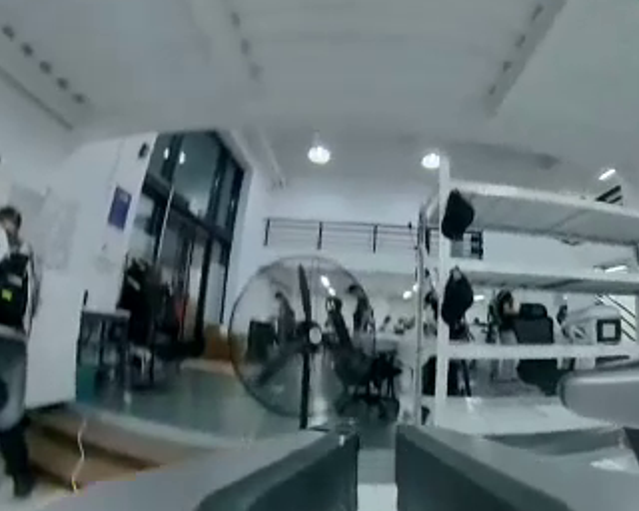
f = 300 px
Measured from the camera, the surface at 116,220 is 11 feet away.
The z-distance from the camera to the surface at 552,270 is 4 feet.
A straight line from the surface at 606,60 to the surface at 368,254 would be 21 feet long.
